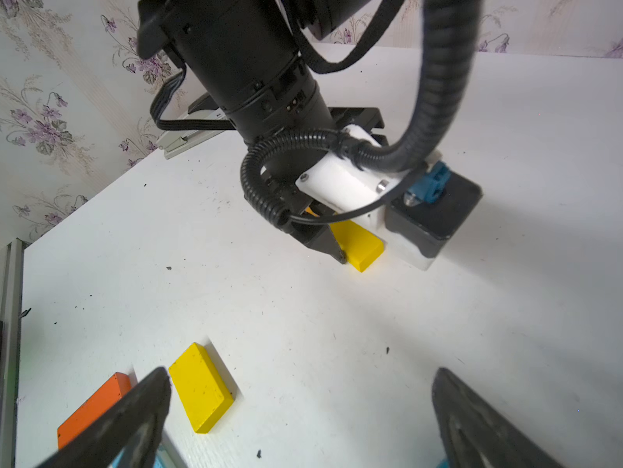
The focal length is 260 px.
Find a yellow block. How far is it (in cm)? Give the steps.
Location: (206, 397)
Endpoints: (180, 356), (217, 420)
Apparent size = √((217 - 180)² + (420 - 356)²) = 74 px
Actual size ≈ 5.9 cm
Depth = focal length × actual size / apparent size = 260 × 5.9 / 74 = 20.7 cm
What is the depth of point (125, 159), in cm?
57.3
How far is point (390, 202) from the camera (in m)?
0.130
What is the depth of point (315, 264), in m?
0.260
